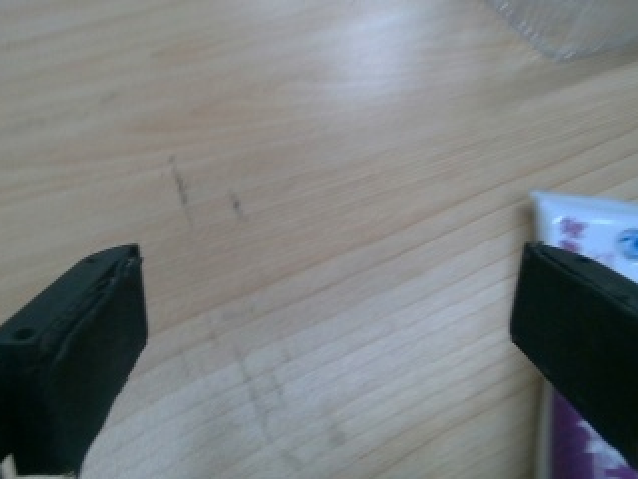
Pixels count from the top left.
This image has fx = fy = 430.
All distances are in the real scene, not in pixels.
How far would I have to move to get from the spot at (571, 186) to the spot at (627, 272) in a straight line? roughly 5.3 cm
How far would I have to move to get from the spot at (611, 174) to the spot at (617, 168) in a straight line? roughly 0.5 cm
How far would I have to move to get from the spot at (174, 220) to the spot at (565, 120) in a straight line? roughly 19.7 cm
If I'm looking through this camera, how far away is the spot at (174, 220)? Depth: 18.3 cm.
